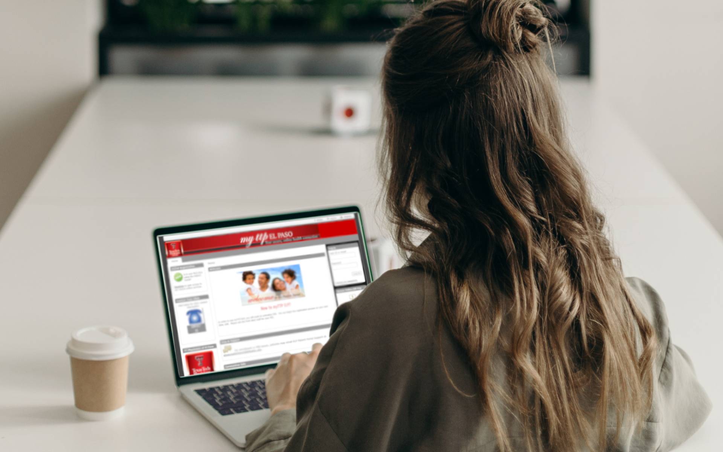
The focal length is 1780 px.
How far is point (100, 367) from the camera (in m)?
2.44
